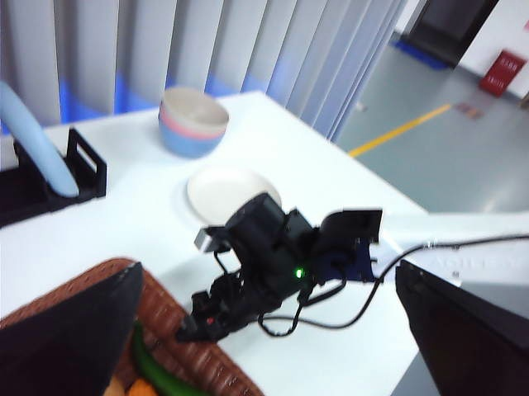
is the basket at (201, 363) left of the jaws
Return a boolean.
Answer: true
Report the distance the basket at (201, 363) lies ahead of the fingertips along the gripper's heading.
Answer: approx. 254 millimeters
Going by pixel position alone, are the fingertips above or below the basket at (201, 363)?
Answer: above
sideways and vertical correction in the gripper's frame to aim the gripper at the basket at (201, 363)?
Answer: 87 millimeters left / 286 millimeters down
